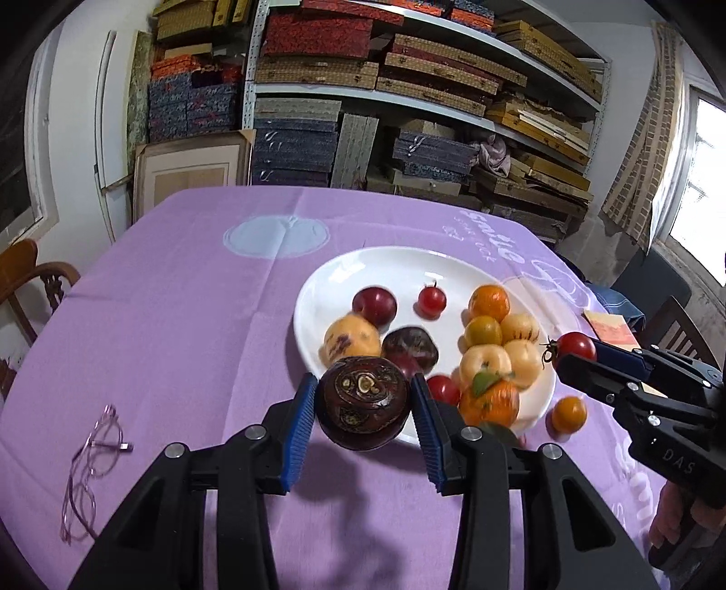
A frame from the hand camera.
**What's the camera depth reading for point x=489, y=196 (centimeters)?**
127.5

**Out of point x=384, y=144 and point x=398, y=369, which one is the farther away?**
point x=384, y=144

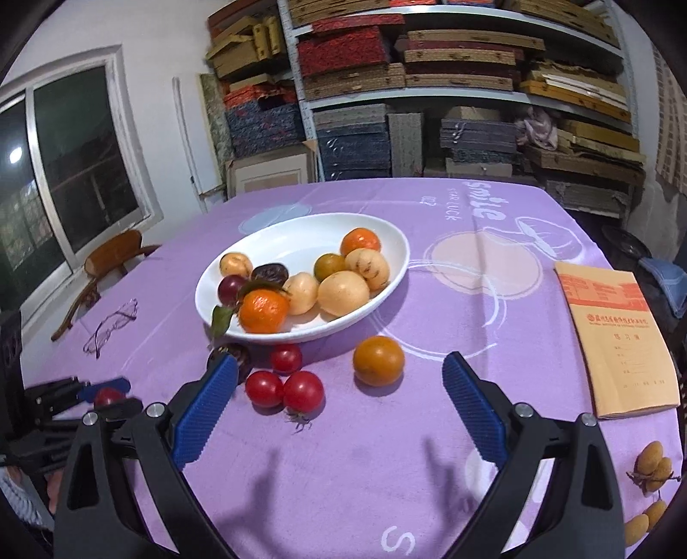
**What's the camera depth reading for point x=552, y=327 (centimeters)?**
19.5

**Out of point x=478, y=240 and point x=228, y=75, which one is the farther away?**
point x=228, y=75

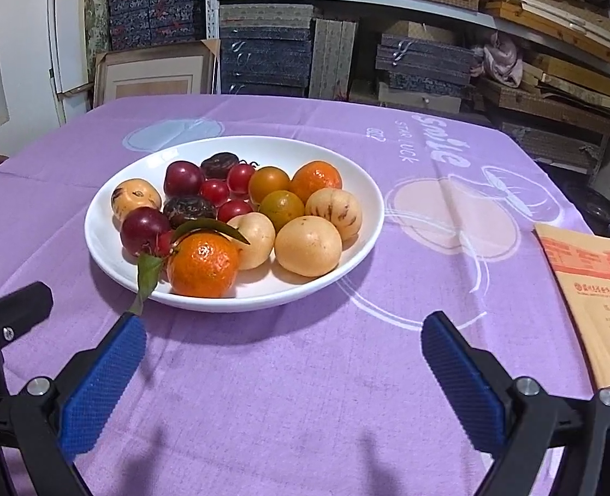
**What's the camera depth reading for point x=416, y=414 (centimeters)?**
17.2

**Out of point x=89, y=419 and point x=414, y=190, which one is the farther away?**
point x=414, y=190

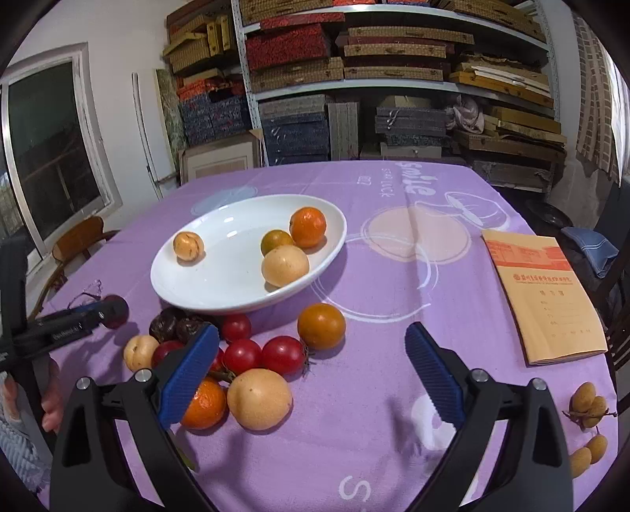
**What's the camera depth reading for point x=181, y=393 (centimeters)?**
6.9

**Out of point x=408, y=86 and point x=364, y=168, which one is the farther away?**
point x=408, y=86

